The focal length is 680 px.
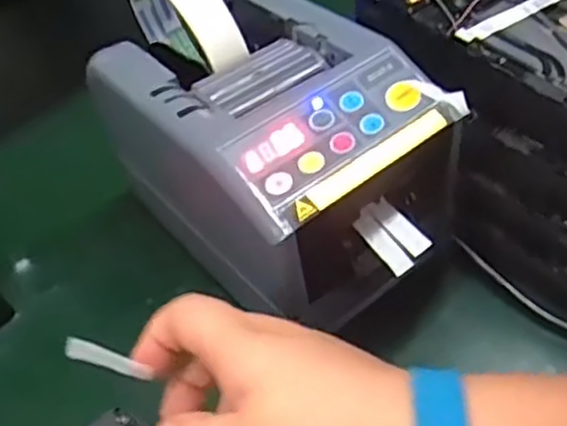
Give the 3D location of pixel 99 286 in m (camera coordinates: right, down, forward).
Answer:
(-0.109, 0.046, 0.442)

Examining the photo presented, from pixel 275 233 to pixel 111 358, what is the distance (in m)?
0.08

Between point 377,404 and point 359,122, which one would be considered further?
point 359,122

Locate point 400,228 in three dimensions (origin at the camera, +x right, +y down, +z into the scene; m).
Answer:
(0.054, 0.007, 0.308)

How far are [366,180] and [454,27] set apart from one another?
12.2 centimetres

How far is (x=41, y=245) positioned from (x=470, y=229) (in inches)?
10.43

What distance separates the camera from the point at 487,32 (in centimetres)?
35.8

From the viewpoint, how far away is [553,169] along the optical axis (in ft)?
1.08

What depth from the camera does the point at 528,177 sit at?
1.124 ft

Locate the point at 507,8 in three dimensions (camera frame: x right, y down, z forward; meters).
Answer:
(0.125, -0.114, 0.376)

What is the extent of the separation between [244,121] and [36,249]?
0.21 m

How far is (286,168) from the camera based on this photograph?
289 mm

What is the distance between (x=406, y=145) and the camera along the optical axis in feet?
0.97

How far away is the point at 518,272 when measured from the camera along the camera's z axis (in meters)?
0.37

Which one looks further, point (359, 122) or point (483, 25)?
point (483, 25)

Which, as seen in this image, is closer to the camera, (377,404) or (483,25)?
(377,404)

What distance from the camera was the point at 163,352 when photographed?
28.3 cm

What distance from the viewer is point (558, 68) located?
33.6cm

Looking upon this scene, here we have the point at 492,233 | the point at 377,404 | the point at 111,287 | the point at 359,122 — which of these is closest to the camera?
the point at 377,404

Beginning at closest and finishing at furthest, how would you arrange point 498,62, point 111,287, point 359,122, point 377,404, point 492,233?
point 377,404 < point 359,122 < point 498,62 < point 492,233 < point 111,287

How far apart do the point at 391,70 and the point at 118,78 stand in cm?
13.1

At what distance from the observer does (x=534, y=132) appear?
0.34 m

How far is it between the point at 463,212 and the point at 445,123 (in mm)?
96
